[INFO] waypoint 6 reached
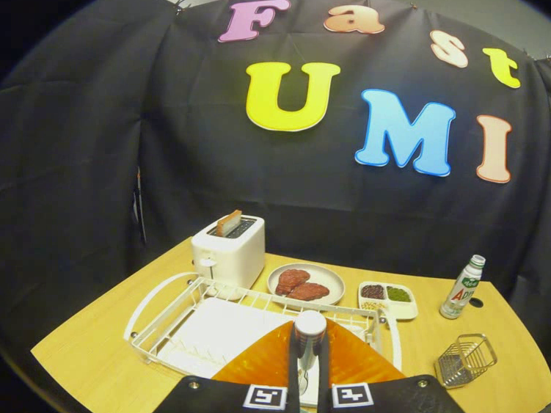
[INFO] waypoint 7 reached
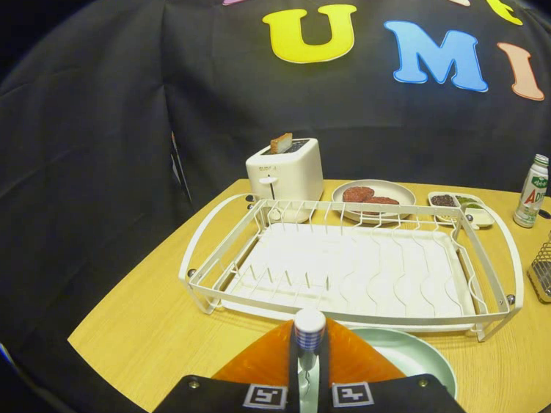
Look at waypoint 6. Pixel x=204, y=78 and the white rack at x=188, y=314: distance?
Approx. 94.9 cm.
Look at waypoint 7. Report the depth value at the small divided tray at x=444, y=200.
Approx. 50.4 cm.
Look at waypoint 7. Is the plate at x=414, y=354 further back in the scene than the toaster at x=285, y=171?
No.
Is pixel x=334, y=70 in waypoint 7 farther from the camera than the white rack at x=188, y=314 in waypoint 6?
Yes.
